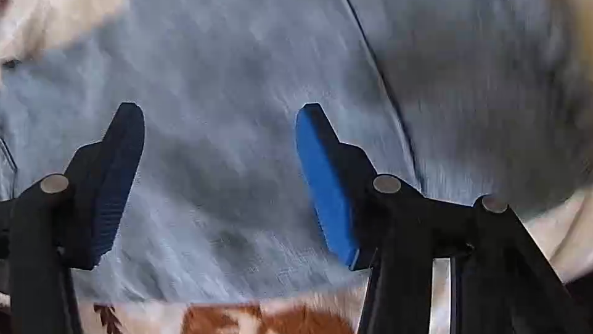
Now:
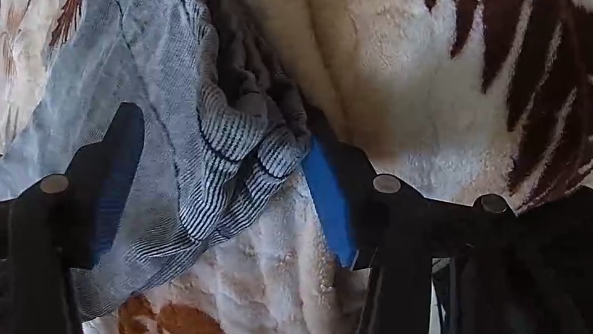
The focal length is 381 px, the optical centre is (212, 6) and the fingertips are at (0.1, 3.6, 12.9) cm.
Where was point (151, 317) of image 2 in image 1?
[255, 315]
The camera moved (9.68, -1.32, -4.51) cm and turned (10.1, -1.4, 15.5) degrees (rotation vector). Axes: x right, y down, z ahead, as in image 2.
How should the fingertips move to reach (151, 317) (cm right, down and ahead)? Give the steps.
Same point in image 1: (255, 315)
Lens distortion: too large to triangulate
Depth by eye ≈ 14.8 cm
Right of the camera ≈ -3.2 cm
Down from the camera ≈ 16.3 cm
From the fingertips = (right, down, depth) - fingertips = (-3.2, 16.3, 14.8) - (0.1, 3.6, 12.9) = (-3.3, 12.7, 1.9) cm
Between the fingers? no
